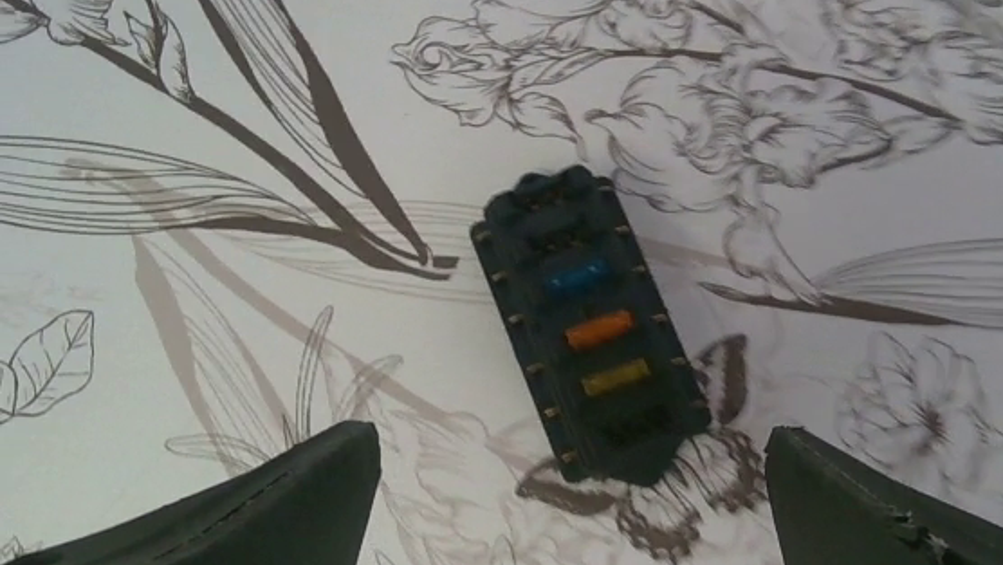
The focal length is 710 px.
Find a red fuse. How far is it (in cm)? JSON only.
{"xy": [607, 327], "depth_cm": 20.7}
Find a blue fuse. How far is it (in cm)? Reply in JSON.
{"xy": [570, 282], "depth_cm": 21.2}
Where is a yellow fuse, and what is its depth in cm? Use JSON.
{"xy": [632, 372], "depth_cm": 20.5}
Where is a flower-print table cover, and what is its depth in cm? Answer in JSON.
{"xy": [872, 129], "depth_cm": 25.4}
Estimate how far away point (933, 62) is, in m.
0.258
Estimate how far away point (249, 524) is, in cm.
9.2
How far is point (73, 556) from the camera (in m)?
0.075
